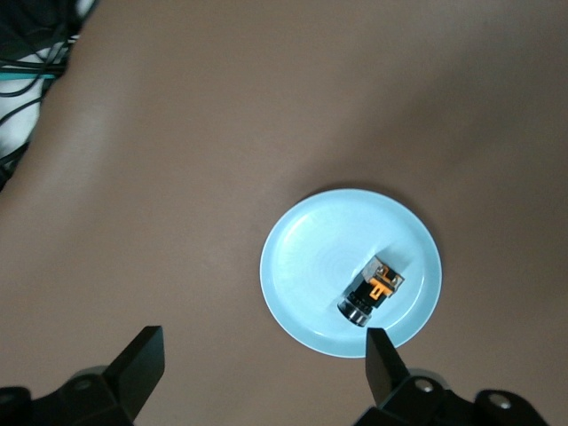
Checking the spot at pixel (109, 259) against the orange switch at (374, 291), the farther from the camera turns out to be the spot at pixel (109, 259).
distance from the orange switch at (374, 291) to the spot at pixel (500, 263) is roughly 13.5 cm
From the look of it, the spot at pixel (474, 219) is 33.8 cm from the camera.
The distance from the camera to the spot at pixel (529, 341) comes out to 35.5 cm.
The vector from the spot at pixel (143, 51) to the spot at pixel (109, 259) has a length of 24.3 cm.
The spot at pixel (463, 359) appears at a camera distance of 37.1 cm.
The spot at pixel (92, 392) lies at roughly 10.0 cm from the camera.
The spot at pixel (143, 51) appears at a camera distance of 35.6 cm.
